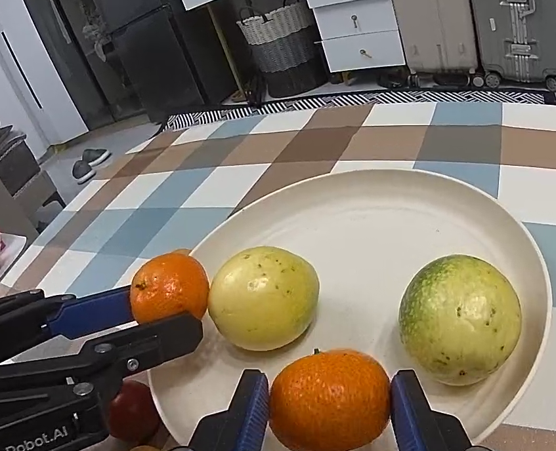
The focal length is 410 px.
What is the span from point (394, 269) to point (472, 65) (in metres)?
1.53

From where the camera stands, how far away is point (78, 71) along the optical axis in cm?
251.0

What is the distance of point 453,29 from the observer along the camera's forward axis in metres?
1.33

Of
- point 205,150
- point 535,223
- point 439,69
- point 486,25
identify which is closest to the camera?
point 535,223

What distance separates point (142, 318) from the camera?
182mm

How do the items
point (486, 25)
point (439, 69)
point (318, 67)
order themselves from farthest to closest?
point (318, 67) → point (439, 69) → point (486, 25)

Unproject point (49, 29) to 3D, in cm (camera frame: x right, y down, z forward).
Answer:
(-164.7, -144.0, 229.2)

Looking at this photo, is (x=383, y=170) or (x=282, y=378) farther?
(x=383, y=170)

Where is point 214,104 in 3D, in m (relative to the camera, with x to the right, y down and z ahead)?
(-0.361, -0.681, 2.178)

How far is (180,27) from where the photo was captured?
6.094 feet

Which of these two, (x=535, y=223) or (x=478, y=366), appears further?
(x=535, y=223)

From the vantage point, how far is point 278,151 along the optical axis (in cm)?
37.8

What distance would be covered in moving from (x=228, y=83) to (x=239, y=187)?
78.75 inches

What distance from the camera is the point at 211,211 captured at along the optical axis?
333mm

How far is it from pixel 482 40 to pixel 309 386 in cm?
159.7

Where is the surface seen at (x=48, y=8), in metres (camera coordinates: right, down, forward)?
(-1.609, -1.544, 2.163)

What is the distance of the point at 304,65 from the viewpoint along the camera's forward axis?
73.80 inches

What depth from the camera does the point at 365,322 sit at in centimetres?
18.6

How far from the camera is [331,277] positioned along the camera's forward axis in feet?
0.71

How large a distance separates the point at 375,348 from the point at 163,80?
2313 mm

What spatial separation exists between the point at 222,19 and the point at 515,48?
1419 mm

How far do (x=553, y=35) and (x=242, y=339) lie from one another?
1556 millimetres

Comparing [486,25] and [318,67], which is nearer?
[486,25]
